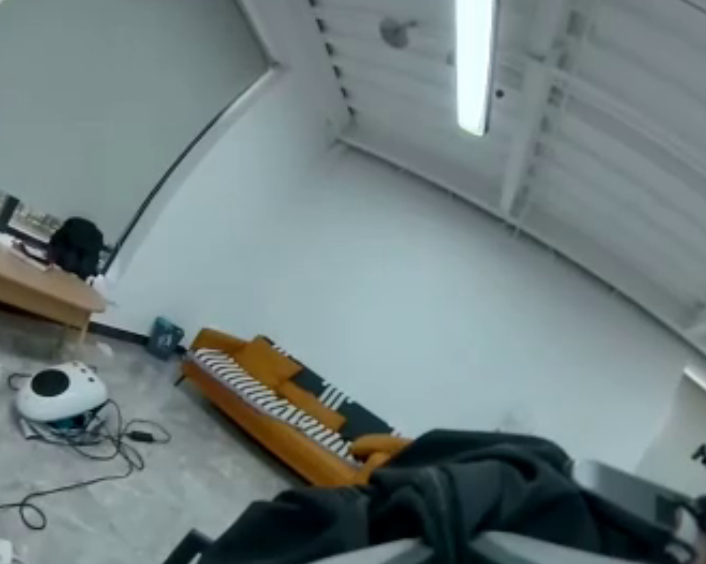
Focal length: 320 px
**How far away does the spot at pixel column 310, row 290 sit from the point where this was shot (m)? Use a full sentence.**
The depth of the spot at pixel column 310, row 290 is 2.96 m.

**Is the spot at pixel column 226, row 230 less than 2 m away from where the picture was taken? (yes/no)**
no

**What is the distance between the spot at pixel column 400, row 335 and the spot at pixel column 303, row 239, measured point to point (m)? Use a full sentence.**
The vector from the spot at pixel column 400, row 335 to the spot at pixel column 303, row 239 has a length of 1.31 m.

